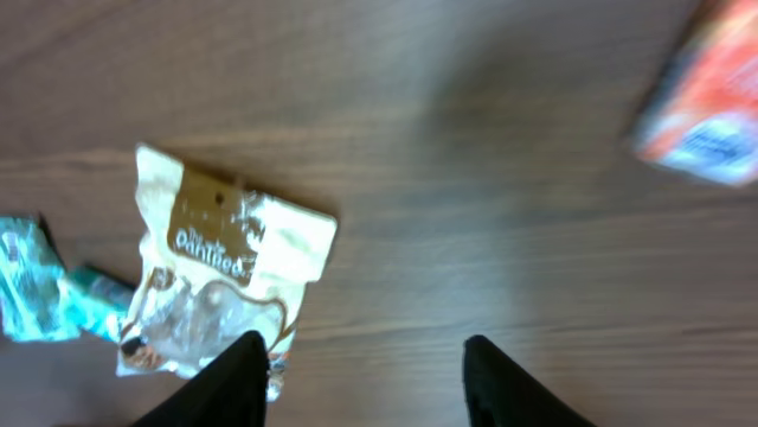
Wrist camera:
**Question:** How much more forward travel do the fingers need to be level with the orange carton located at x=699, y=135 (mm)?
**Answer:** 103 mm.

**Question:** lateral offset of the orange carton from the gripper fingers (mm)?
**Answer:** Right: 148 mm.

**Question:** Along the hand's up/down axis, how far is the orange carton from the gripper's pointing line (mm)?
**Answer:** Up: 30 mm.

